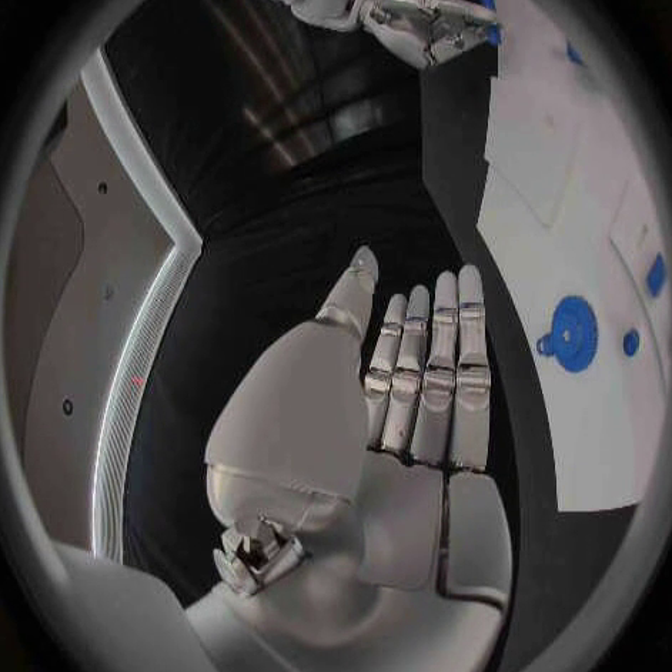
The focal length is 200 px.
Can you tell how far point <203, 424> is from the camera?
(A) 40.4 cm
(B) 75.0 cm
B
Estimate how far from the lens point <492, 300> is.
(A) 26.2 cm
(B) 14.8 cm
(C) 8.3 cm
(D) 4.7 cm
A
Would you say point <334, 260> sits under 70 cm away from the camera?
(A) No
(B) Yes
A
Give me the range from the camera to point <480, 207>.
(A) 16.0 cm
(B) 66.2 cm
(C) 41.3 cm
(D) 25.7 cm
D
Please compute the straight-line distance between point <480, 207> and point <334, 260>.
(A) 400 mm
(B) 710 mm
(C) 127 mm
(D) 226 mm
B
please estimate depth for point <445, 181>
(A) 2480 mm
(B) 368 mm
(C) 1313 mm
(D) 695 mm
B
